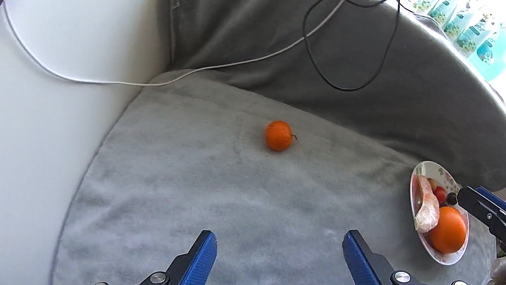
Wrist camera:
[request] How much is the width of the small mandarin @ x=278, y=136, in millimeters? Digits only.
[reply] 35
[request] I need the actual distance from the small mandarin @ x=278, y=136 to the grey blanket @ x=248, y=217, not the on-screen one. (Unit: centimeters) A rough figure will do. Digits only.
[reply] 10
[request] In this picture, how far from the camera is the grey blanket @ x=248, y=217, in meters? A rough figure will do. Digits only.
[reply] 0.23
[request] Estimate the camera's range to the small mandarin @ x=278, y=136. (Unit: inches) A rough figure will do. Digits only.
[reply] 10
